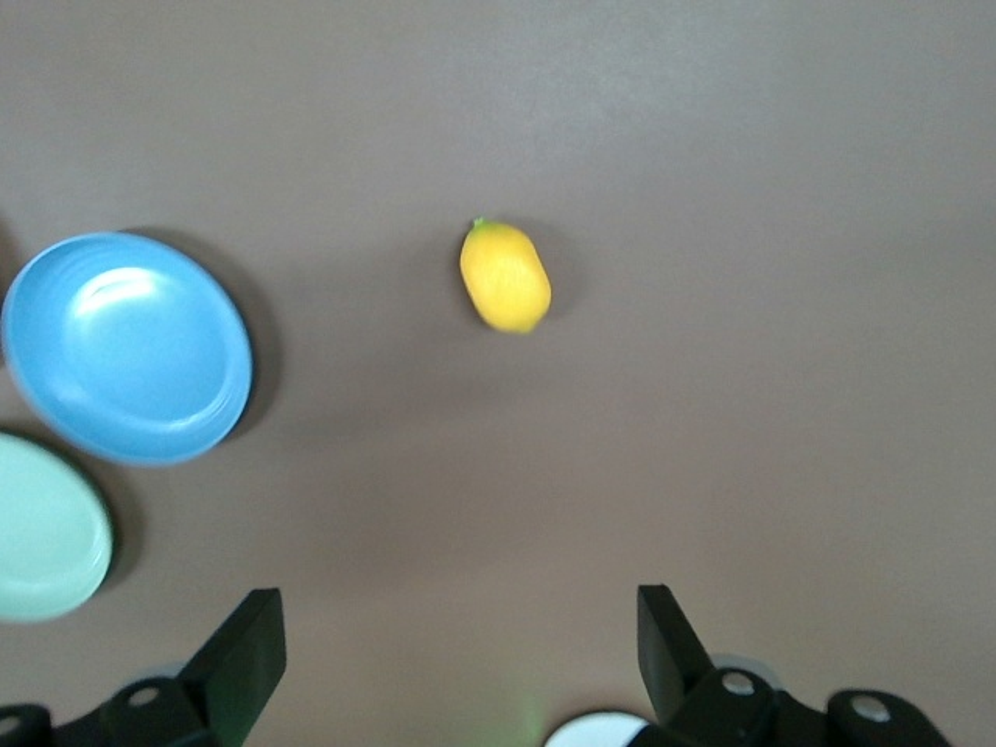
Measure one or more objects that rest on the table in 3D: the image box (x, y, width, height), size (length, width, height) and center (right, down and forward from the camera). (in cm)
1. yellow lemon: [461, 218, 90, 115], [8.9, 5.8, 5.0], [0.5, -7.8, 47.2] cm

